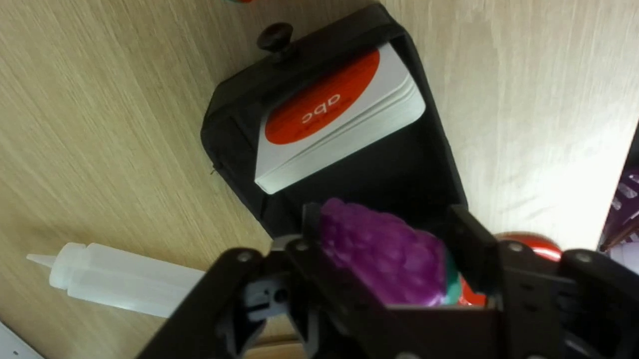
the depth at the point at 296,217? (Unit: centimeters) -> ~32.5 cm.
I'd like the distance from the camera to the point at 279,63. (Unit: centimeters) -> ~22.6 cm.
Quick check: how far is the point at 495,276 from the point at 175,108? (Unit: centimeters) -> ~25.4 cm.
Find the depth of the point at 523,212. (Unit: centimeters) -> ~35.9 cm.
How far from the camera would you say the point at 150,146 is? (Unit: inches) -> ~11.9 in.
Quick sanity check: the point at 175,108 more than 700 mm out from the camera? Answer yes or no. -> No.
